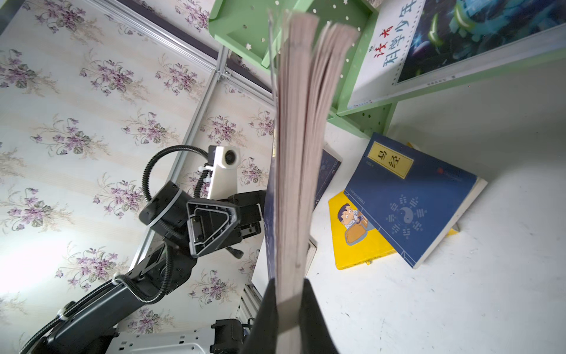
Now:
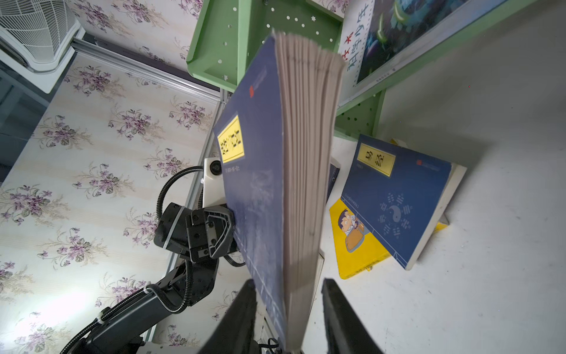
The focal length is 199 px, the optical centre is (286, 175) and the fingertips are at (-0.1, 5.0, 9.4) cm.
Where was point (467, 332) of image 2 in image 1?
[468, 329]
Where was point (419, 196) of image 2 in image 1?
[437, 202]
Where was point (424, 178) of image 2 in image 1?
[444, 187]
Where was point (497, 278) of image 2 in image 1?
[503, 285]
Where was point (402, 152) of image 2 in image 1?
[422, 157]
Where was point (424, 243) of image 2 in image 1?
[434, 246]
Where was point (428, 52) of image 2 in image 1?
[500, 66]
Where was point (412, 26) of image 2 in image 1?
[481, 36]
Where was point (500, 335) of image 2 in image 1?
[501, 334]
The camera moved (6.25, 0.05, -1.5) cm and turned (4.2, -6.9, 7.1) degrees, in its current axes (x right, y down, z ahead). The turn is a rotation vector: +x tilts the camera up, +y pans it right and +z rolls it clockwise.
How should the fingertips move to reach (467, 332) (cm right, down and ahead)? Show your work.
Match in image 1: (468, 329)
Lens distortion: small
Without the rotation = (468, 329) rotated by (-4.2, 6.9, -7.1) degrees = (556, 348)
Disparity in x = 556 - 467 = 89 px
Pixels from centre = 556 - 286 = 270 px
Depth = (focal length · move right - pixels from centre · move ahead) / disparity = (199 · 6.25 - 270 · (-1.5)) / 89 = (1243.75 - (-405)) / 89 = 1648.75 / 89 = 18.5 cm
Right of the camera ≈ 16.8 cm
Down from the camera ≈ 13.7 cm
From the fingertips = (right, down, depth) - fingertips = (16.8, 13.7, 18.5) - (-0.1, 5.0, 9.4) = (16.9, 8.7, 9.1) cm
If I closed now, would that point be between the fingertips? no
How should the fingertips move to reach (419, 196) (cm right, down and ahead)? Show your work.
Match in image 1: (437, 202)
Lens distortion: small
Without the rotation = (437, 202) rotated by (-4.2, 6.9, -7.1) degrees = (484, 198)
Disparity in x = 484 - 419 = 65 px
Pixels from centre = 484 - 286 = 198 px
Depth = (focal length · move right - pixels from centre · move ahead) / disparity = (199 · 6.25 - 198 · (-1.5)) / 65 = (1243.75 - (-297)) / 65 = 1540.75 / 65 = 23.7 cm
Right of the camera ≈ 15.9 cm
Down from the camera ≈ 2.3 cm
From the fingertips = (right, down, depth) - fingertips = (15.9, 2.3, 23.7) - (-0.1, 5.0, 9.4) = (16.0, -2.7, 14.3) cm
If I closed now, would that point be between the fingertips? no
